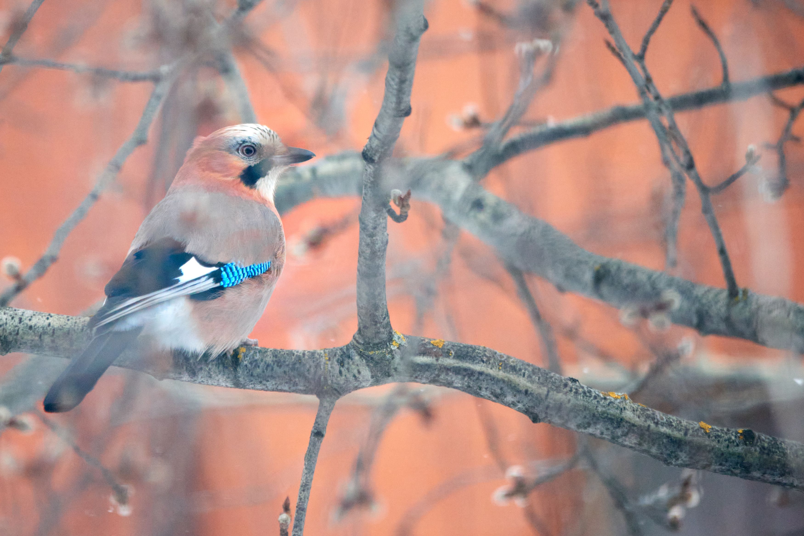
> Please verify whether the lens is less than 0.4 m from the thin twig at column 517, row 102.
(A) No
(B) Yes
A
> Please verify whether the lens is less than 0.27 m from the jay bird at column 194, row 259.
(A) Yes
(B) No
B
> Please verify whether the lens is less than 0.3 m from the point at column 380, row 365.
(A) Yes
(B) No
B
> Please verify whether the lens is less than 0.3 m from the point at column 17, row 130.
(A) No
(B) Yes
A
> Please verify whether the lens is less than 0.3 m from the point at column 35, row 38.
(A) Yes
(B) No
B
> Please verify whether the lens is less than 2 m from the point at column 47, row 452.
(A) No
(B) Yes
B
